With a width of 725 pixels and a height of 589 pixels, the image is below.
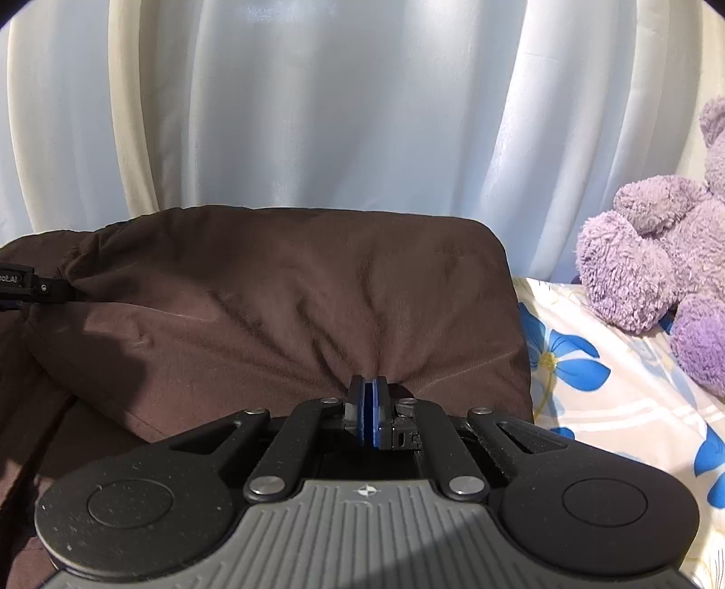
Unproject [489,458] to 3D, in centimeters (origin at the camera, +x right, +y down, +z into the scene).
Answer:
(2.8, 3.4, 6.9)

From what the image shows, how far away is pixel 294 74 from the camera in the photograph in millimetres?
244

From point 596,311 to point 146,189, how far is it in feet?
1.506

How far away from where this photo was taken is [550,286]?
10.82 inches

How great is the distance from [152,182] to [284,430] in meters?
0.353

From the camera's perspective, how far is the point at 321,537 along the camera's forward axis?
44 millimetres

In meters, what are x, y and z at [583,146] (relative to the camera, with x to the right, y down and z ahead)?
(0.238, -0.185, 0.286)

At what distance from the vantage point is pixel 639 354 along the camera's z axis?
19.9 cm

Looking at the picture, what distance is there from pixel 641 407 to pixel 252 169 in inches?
14.87

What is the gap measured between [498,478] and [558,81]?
1.180ft

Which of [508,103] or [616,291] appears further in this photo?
[508,103]

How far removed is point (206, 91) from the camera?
229 millimetres

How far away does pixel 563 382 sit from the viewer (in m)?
0.180

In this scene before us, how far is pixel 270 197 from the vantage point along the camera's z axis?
32.1cm

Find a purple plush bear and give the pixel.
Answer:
[662, 263]

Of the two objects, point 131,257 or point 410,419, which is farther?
point 131,257

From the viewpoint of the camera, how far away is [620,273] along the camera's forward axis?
20.5 centimetres
